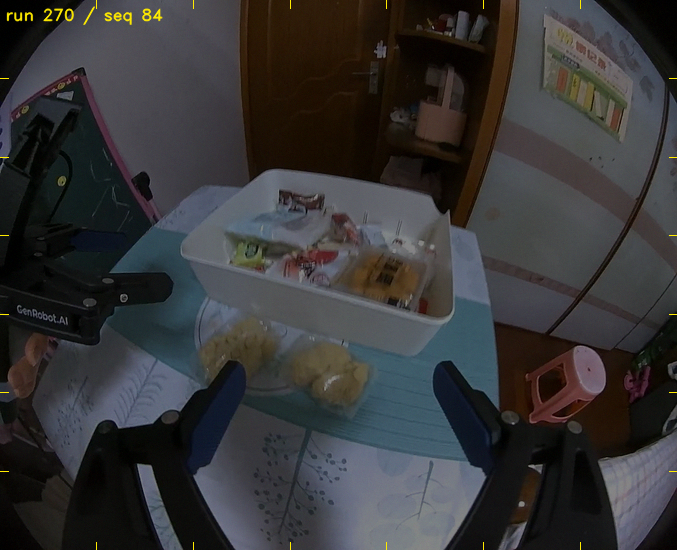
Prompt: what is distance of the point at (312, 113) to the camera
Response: 1237 millimetres

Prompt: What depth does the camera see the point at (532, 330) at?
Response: 1107 millimetres

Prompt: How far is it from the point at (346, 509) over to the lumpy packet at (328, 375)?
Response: 136 millimetres

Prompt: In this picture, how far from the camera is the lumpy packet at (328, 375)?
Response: 229 millimetres

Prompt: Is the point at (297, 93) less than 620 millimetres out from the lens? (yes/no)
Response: No

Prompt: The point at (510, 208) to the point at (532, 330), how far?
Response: 767 millimetres

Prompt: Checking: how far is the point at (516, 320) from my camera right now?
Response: 1092 millimetres

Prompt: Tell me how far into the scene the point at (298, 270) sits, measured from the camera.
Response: 302 millimetres

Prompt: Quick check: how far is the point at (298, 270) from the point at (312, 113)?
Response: 1376 millimetres

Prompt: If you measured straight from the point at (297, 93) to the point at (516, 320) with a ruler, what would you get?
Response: 1722 millimetres

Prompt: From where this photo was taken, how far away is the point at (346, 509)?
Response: 175 millimetres

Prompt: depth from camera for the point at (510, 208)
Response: 733 millimetres

